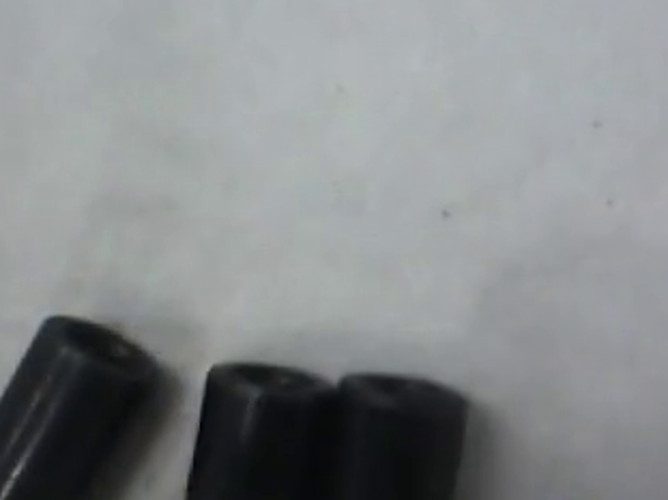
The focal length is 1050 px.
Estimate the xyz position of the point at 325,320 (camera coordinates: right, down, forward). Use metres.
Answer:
(-0.001, 0.011, 0.156)

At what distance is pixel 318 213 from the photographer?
0.510ft

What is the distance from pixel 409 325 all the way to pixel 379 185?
0.069ft

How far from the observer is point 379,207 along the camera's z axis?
15.4 centimetres

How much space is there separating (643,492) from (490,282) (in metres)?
0.037

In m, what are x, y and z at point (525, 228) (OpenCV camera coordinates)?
(0.028, -0.003, 0.151)

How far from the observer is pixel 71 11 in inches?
6.28

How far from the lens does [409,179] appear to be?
153mm

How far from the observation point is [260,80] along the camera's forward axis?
6.13 inches

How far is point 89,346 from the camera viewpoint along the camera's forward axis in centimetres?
15.2

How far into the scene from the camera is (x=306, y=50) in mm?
155

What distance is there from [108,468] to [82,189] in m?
0.042

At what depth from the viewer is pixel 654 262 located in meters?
0.149

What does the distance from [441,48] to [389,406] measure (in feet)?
0.170

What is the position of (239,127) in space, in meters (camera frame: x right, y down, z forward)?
(-0.014, -0.018, 0.157)

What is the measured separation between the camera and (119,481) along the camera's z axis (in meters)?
0.162

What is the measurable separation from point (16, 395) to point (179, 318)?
0.084ft

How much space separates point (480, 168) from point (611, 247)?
2.2cm
